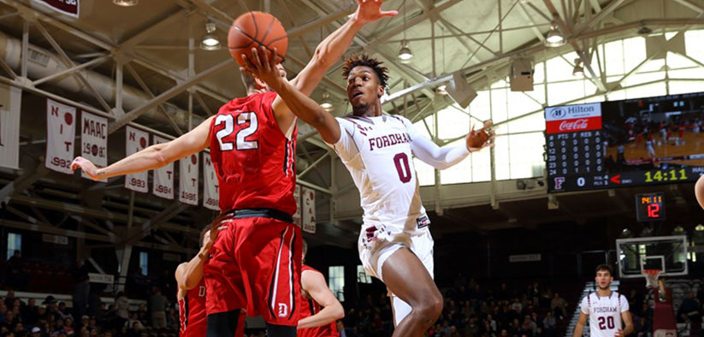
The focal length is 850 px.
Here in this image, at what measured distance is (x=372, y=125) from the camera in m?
4.91

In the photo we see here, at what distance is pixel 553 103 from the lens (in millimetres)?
26842

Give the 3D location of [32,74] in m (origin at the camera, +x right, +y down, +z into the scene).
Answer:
(-6.23, -1.82, 16.97)

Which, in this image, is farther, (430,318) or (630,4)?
(630,4)

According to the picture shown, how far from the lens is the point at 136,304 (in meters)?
25.4

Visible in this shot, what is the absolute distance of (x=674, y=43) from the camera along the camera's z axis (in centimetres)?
2241

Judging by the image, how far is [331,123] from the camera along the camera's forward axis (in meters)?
4.29

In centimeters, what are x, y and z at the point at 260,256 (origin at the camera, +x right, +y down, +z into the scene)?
(-41, 39, 384)

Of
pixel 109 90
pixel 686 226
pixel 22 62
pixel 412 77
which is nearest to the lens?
pixel 22 62

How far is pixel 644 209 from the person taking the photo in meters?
18.1

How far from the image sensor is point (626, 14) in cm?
2562

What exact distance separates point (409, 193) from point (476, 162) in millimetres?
22980

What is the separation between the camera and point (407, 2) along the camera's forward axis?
68.2 ft

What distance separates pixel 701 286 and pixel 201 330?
75.6ft

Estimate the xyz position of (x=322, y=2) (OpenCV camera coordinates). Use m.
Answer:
(-0.61, -3.52, 18.21)

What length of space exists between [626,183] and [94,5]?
11142mm

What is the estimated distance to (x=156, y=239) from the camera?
90.2 ft

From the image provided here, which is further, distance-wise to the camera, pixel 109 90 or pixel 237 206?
pixel 109 90

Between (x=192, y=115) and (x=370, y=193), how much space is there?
1809cm

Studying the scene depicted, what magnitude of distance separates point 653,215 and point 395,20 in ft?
26.4

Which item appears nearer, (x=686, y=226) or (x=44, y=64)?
(x=44, y=64)

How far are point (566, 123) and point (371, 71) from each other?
1402cm

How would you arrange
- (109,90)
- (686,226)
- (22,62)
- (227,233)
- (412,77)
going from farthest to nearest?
(686,226) → (412,77) → (109,90) → (22,62) → (227,233)
